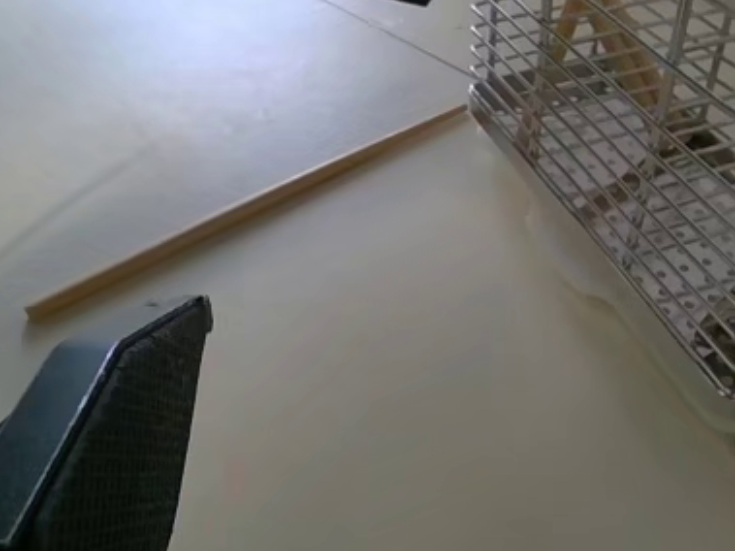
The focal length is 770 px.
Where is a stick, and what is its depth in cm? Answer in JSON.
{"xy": [142, 260], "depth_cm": 32.8}
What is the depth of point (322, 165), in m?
0.368
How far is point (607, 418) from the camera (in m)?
0.253
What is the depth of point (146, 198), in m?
0.370
